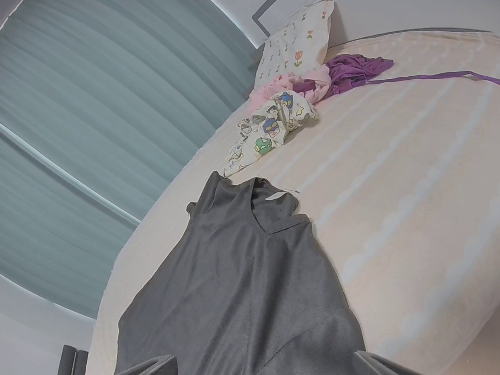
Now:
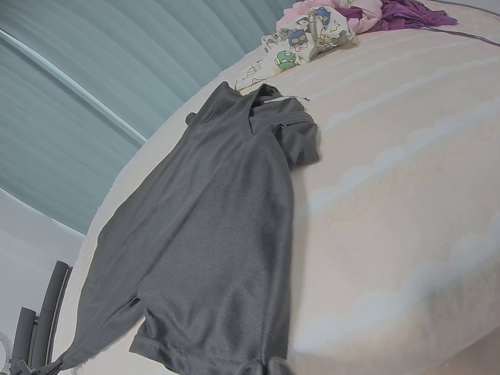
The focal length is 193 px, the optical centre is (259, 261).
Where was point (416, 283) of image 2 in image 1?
[407, 327]
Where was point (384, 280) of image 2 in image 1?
[387, 330]
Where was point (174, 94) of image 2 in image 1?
[157, 174]
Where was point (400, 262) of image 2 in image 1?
[394, 317]
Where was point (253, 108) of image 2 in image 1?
[252, 201]
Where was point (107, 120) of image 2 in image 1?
[98, 205]
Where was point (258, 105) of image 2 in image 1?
[256, 197]
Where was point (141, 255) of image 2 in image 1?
[188, 343]
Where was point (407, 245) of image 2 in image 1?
[396, 305]
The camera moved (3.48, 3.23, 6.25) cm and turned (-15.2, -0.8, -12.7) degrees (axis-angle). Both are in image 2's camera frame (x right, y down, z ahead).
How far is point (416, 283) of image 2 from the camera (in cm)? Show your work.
Match in image 1: (407, 327)
Lens distortion: too large to triangulate
Estimated depth ≈ 7.7 cm
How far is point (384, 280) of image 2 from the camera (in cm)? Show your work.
Match in image 1: (387, 330)
Lens distortion: too large to triangulate
Estimated depth ≈ 8.6 cm
